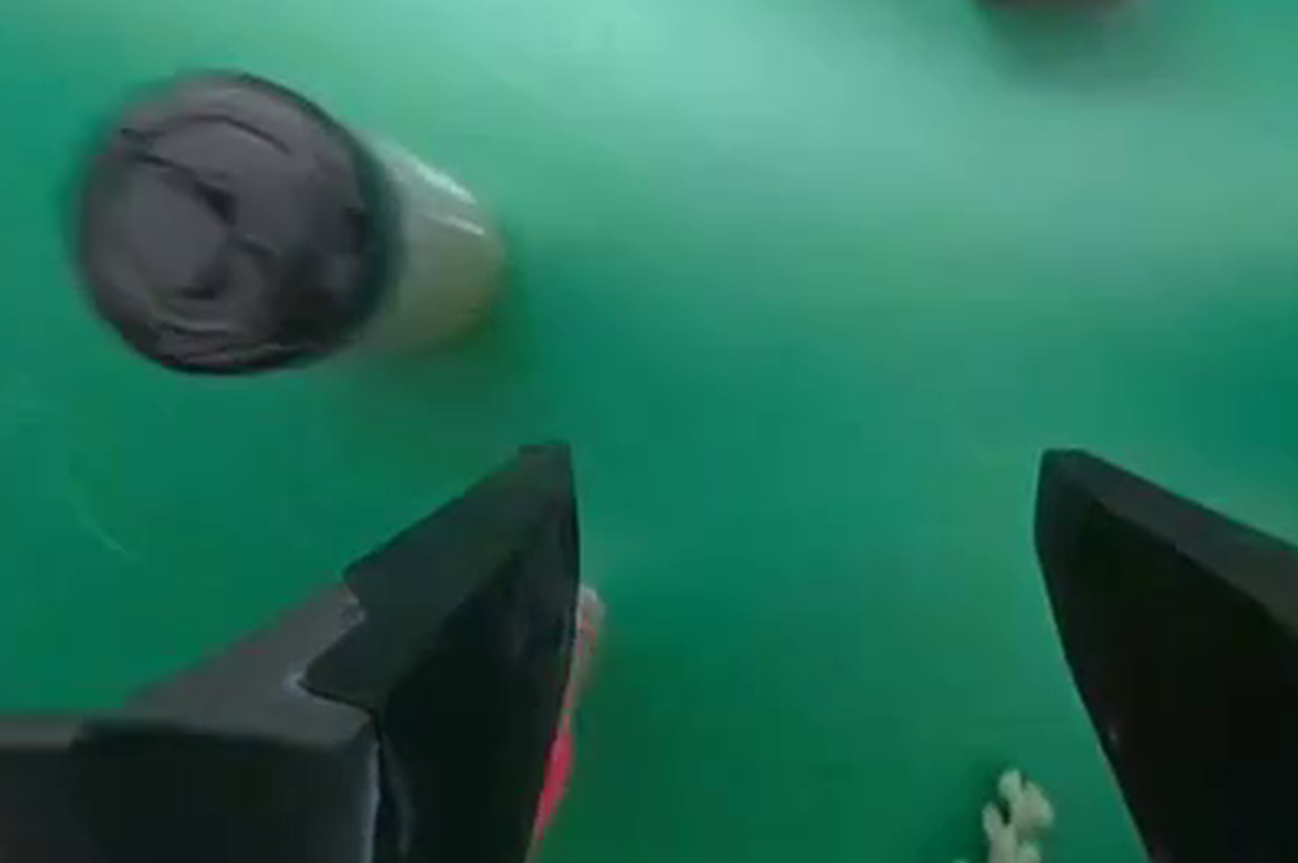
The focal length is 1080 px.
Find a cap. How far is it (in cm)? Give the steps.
Position in the image: (235, 255)
Endpoints: (77, 222), (387, 222)
Apparent size = 387 − 77 = 310 px
True size ≈ 4.4 cm
Depth = focal length × true size ÷ apparent size = 1080 × 4.4 ÷ 310 = 15.3 cm
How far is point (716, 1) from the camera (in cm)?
26.0
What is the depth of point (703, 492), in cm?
26.1
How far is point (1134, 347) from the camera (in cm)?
26.2
